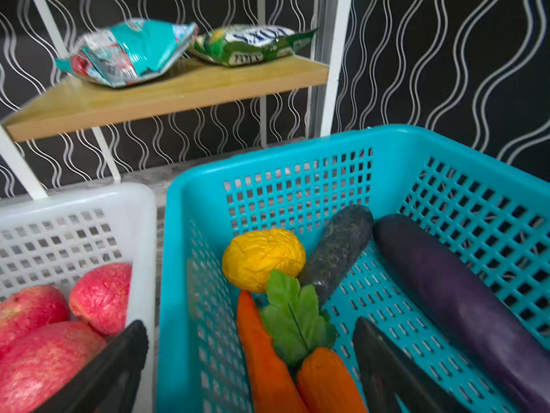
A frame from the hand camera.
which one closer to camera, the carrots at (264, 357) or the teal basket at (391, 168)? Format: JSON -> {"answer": "carrots"}
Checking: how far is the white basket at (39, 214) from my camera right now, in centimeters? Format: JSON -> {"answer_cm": 17.5}
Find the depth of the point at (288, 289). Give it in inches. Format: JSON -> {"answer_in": 7.0}
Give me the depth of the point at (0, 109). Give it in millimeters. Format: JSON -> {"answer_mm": 329}
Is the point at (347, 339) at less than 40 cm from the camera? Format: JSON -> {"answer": true}
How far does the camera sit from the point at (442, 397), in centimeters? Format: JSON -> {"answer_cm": 6.4}
